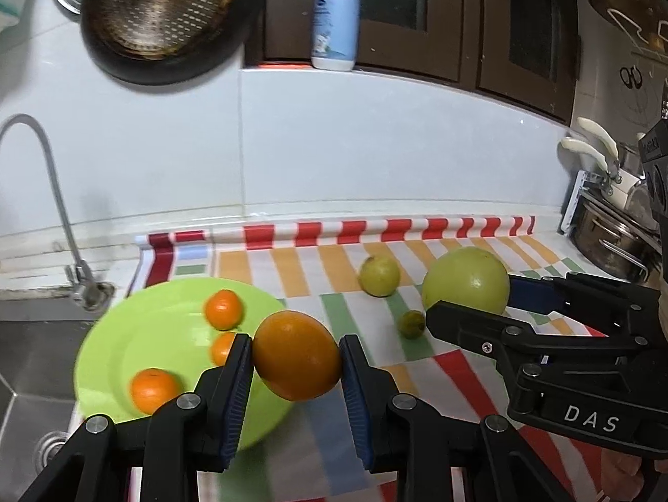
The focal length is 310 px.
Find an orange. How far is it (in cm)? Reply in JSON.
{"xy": [294, 355], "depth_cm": 10.8}
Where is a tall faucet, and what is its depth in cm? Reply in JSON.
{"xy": [91, 295], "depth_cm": 34.8}
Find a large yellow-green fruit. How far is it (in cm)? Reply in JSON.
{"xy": [470, 277], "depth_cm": 14.0}
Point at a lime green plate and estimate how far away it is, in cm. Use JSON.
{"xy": [159, 327], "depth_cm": 30.3}
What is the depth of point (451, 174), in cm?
45.8
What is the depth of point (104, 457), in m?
0.05
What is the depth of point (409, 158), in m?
0.43
